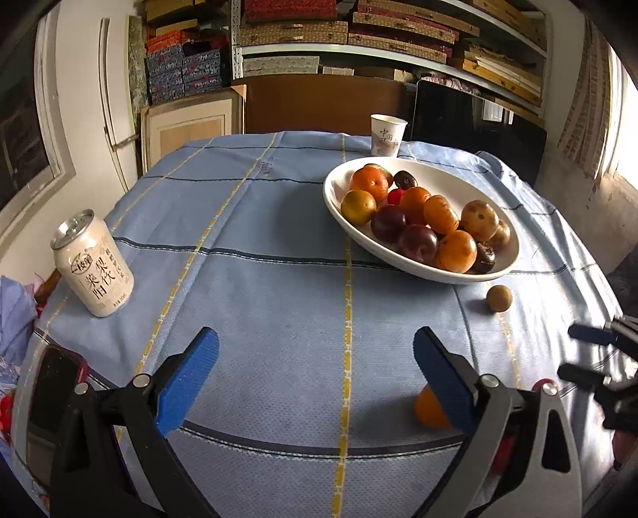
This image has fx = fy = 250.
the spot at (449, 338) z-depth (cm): 17.6
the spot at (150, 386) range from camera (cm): 6.1
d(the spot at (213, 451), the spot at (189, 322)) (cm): 10.6
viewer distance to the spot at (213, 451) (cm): 11.2
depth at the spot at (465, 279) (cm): 17.7
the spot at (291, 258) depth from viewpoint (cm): 23.7
